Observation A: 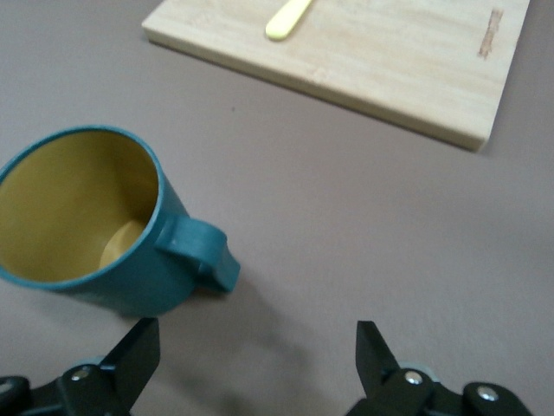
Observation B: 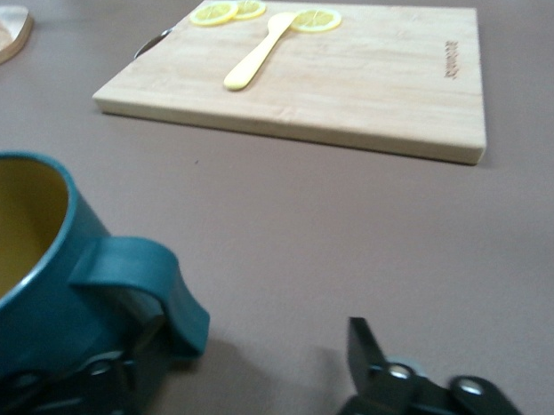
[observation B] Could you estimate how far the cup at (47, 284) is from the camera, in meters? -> about 0.088 metres
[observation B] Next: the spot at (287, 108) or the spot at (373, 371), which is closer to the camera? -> the spot at (373, 371)
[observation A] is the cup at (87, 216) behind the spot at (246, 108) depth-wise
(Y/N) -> N
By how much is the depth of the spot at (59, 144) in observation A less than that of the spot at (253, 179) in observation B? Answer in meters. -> 0.082 metres
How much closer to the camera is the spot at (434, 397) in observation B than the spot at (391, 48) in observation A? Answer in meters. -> 0.195 metres
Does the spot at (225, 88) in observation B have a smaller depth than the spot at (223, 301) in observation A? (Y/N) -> N
